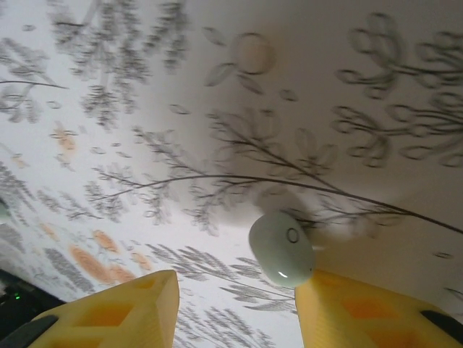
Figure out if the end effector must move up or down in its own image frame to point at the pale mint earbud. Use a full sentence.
For the fingers to point right at the pale mint earbud, the wrist-cam view says move up.
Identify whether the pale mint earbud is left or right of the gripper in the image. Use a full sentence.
Compared with the jaws, the pale mint earbud is off to the right.
